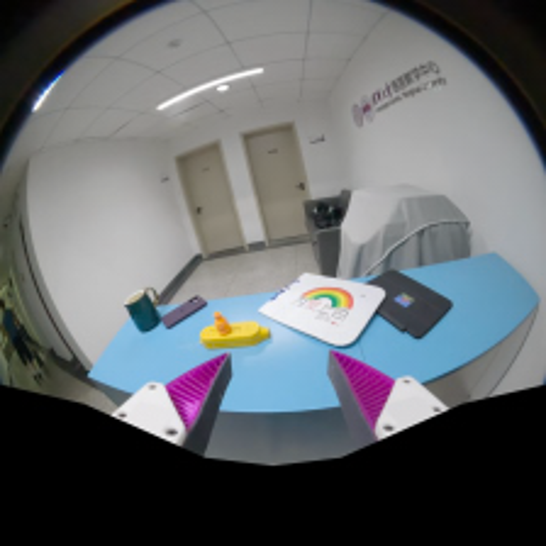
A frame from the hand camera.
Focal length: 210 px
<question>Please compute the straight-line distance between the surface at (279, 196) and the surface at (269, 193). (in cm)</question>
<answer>17.3cm</answer>
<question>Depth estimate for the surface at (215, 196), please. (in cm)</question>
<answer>355.2cm</answer>
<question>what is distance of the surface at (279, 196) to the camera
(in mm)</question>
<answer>3516mm</answer>
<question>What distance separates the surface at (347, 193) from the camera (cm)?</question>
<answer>275.7cm</answer>
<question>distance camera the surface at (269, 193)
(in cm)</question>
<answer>350.6cm</answer>
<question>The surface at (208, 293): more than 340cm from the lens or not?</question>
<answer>no</answer>
